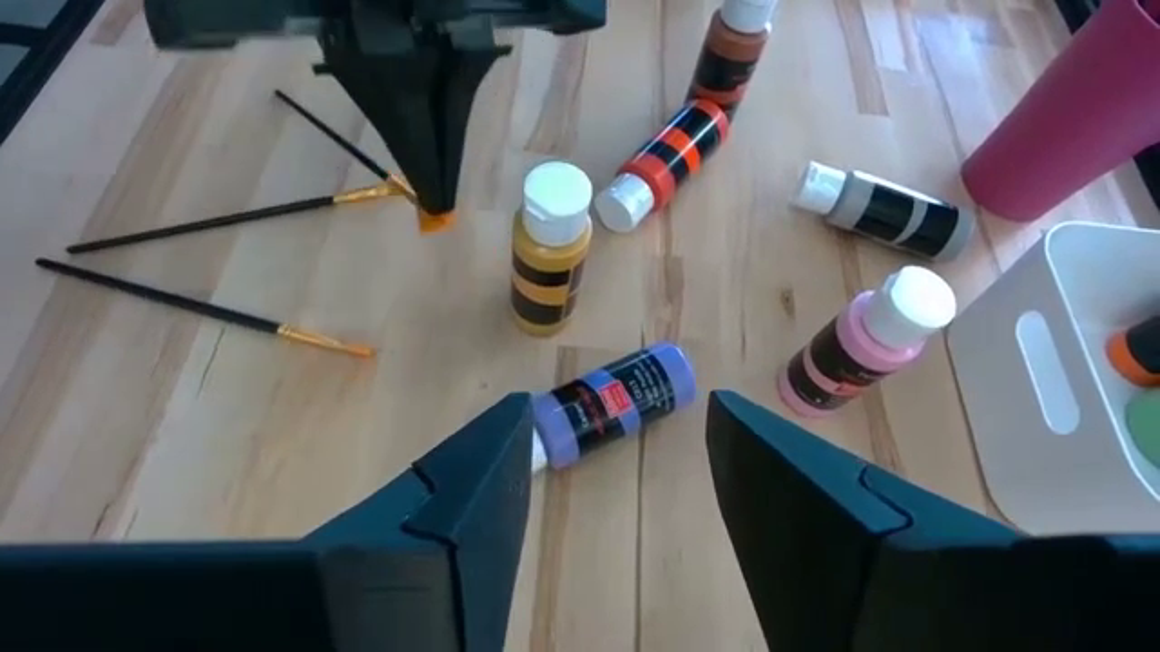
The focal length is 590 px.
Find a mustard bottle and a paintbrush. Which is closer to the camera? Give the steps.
Mustard bottle: at (550, 254), depth ~ 24.5 cm
Paintbrush: at (238, 216), depth ~ 31.8 cm
Compare the depths: 24.5 < 31.8
Answer: mustard bottle
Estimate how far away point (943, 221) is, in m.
0.33
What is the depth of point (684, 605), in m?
0.26
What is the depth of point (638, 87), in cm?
40.3
